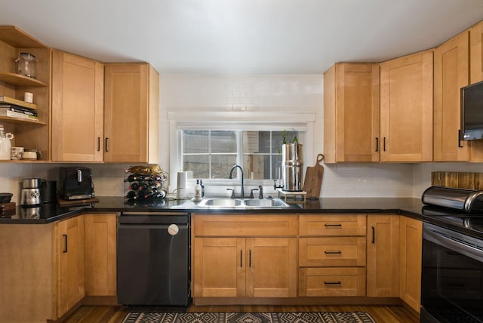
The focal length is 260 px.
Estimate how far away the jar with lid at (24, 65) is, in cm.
211.3
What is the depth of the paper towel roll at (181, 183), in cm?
268.8
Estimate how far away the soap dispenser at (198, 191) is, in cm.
262.1
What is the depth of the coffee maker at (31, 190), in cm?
220.5
